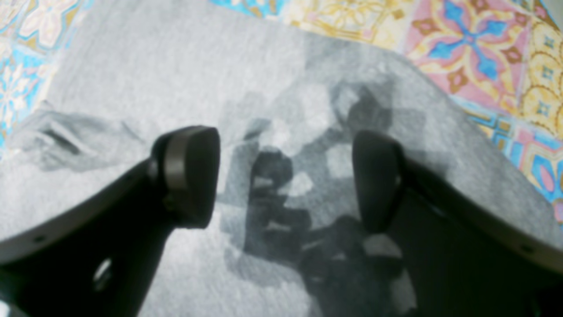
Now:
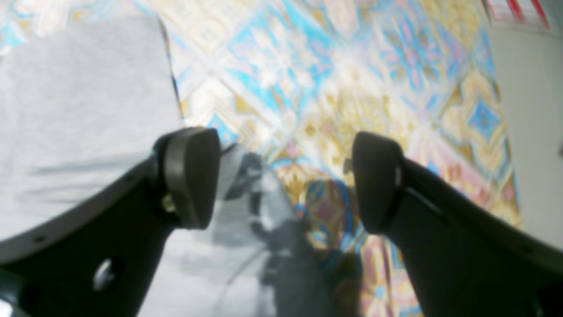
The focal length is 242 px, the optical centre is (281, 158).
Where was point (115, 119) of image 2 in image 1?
[118, 82]
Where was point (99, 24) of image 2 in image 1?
[87, 15]
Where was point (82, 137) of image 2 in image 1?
[98, 106]
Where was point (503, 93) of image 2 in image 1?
out of view
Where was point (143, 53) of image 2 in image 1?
[126, 21]
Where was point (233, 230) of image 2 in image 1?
[247, 142]
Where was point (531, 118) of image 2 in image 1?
out of view
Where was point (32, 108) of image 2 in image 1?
[57, 98]
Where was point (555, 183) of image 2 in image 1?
out of view
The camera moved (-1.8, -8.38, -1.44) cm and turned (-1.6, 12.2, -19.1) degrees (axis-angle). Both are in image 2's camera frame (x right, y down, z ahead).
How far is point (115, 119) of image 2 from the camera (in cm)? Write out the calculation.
Match in image 1: (118, 82)
Lens distortion: small
Without the rotation = (118, 82) rotated by (1.6, -12.2, 19.1) degrees = (72, -8)
Parallax in y = -8 - 119 = -127 px
Pixels from centre = -8 - 158 = -166 px
Depth = (focal length * move down - pixels from centre * move ahead) / parallax = (242 * (-8.38) - (-166) * (-1.44)) / (-127) = (-2027.96 - 239.04) / (-127) = -2267 / (-127) = 17.9 cm
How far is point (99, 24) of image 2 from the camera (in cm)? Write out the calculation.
Match in image 1: (87, 15)
Lens distortion: small
Without the rotation = (87, 15) rotated by (1.6, -12.2, 19.1) degrees = (58, -104)
Parallax in y = -104 - 24 = -128 px
Pixels from centre = -104 - 158 = -262 px
Depth = (focal length * move down - pixels from centre * move ahead) / parallax = (242 * (-8.38) - (-262) * (-1.44)) / (-128) = (-2027.96 - 377.28) / (-128) = -2405.24 / (-128) = 18.8 cm
